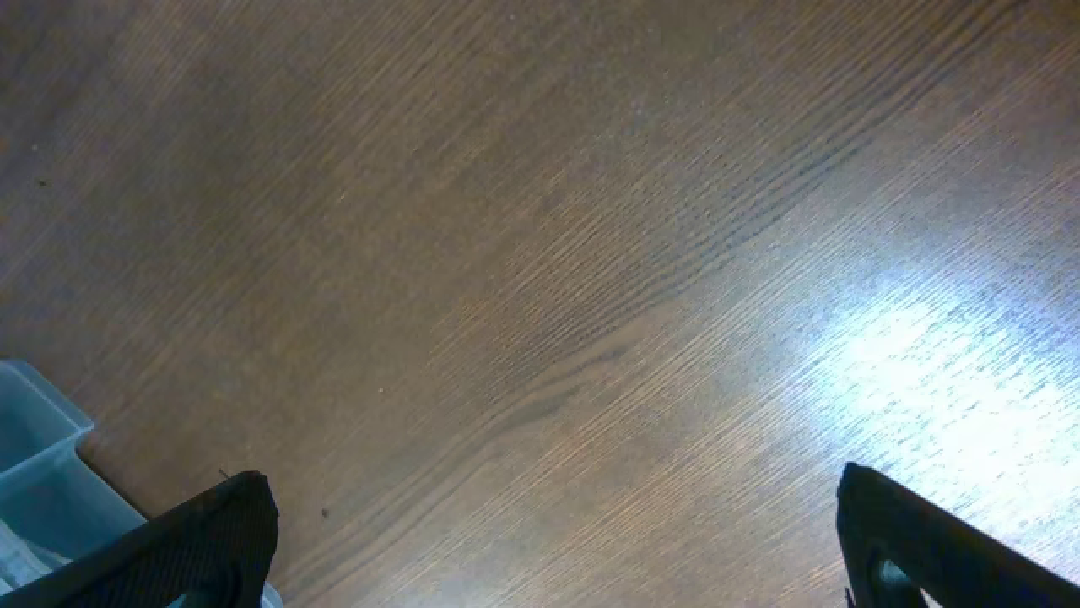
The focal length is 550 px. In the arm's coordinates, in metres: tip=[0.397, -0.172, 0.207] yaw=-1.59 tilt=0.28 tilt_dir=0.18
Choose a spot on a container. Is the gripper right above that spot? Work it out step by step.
Container: at (64, 515)
Spot straight below the gripper: (559, 303)
Offset right in the picture ~ -0.303 m
Offset up in the picture ~ -0.135 m
Picture right, in the arm's axes = (cos(yaw), sin(yaw)) = (cos(-1.59), sin(-1.59)) = (-0.019, -1.000)
Picture up, in the arm's axes = (-sin(yaw), cos(yaw)) = (1.000, -0.019)
Move = offset right * picture right + offset up * picture up = -0.303 * (-0.019, -1.000) + (-0.135) * (1.000, -0.019) = (-0.129, 0.306) m
Goal = tip + move = (0.397, -0.172) + (-0.129, 0.306) = (0.268, 0.134) m
Distance to move = sqrt((-0.129)**2 + 0.306**2) = 0.332 m
Lined up (within 0.02 m)? 0.332 >= 0.02, so no
